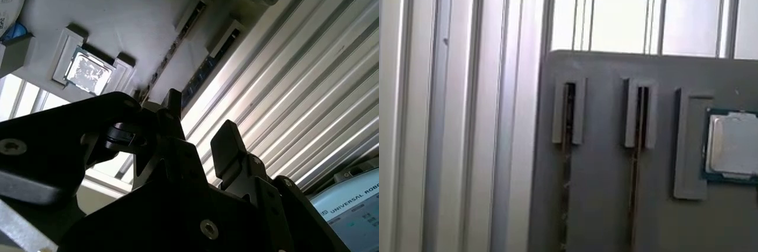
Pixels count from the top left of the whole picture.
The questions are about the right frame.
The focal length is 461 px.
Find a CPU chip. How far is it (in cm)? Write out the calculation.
Position in the image: (739, 146)
Opposite edges: (736, 183), (743, 112)
Apparent span = √((743 - 736)² + (183 - 112)²) = 71 px
Physical span ≈ 3.6 cm
Depth = focal length × physical span / apparent span = 461 × 3.6 / 71 = 23.4 cm
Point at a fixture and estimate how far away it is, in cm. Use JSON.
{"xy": [723, 250], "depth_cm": 24.4}
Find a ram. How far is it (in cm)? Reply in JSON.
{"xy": [566, 115], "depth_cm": 23.4}
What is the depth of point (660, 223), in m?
0.24
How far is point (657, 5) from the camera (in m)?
0.25
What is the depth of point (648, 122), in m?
0.23
